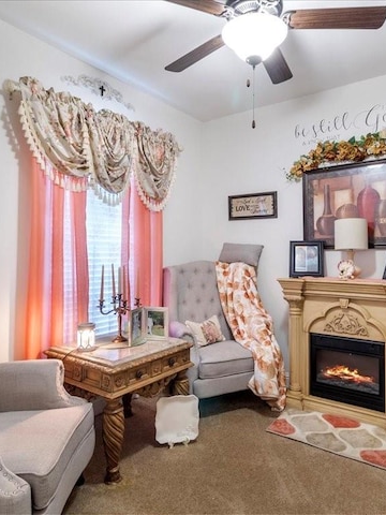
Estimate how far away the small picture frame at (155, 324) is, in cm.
240.6
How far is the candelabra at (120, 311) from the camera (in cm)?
233.2
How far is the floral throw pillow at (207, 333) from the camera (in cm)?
287.5
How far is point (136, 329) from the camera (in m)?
2.262
